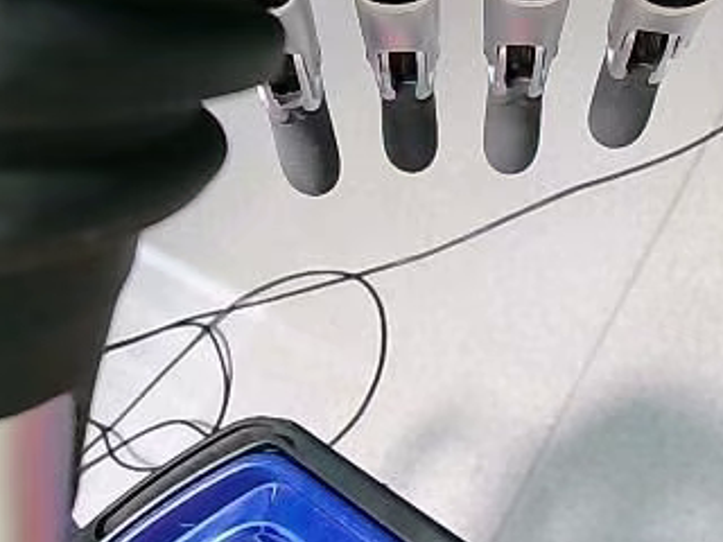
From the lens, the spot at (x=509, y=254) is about 78.3 centimetres away.
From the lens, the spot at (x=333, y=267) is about 95.7 centimetres away.
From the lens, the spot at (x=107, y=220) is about 6.0 centimetres away.
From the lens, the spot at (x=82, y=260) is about 6.3 centimetres away.
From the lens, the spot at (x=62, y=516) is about 7.8 centimetres away.
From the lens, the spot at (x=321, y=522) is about 29.0 centimetres away.
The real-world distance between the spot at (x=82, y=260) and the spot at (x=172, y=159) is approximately 1.1 centimetres.
